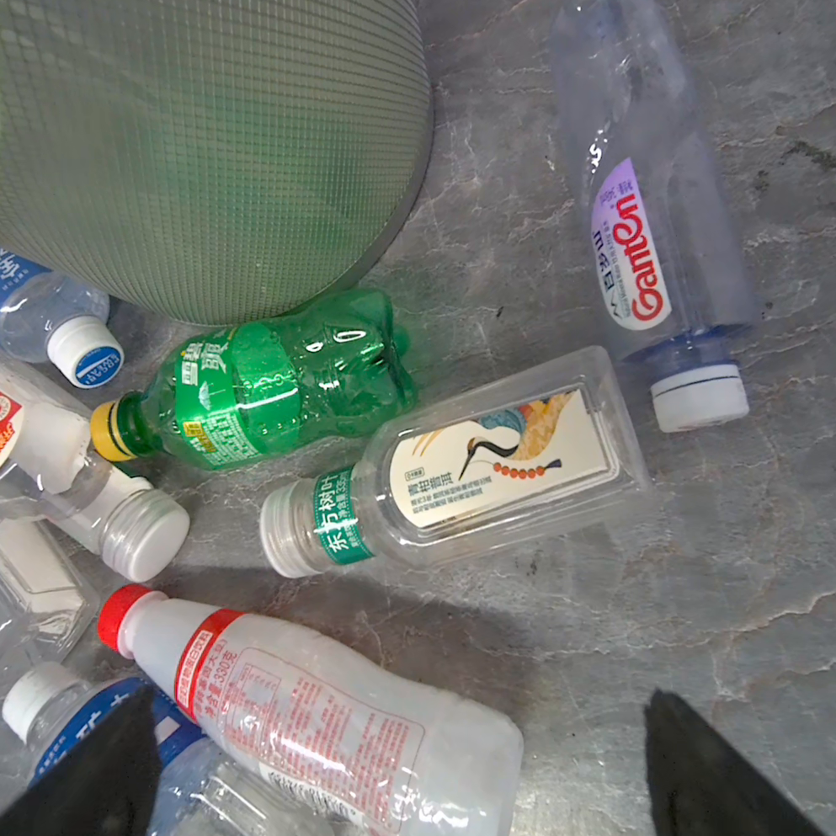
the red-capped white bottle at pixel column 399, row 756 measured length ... 20 centimeters
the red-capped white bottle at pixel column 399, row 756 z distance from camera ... 20 centimeters
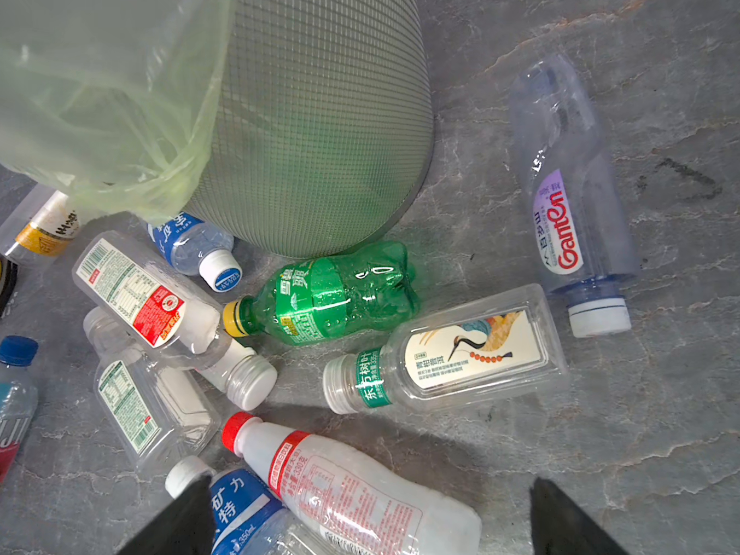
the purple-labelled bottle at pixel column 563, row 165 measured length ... 18 centimeters
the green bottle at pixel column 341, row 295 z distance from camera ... 26 centimeters
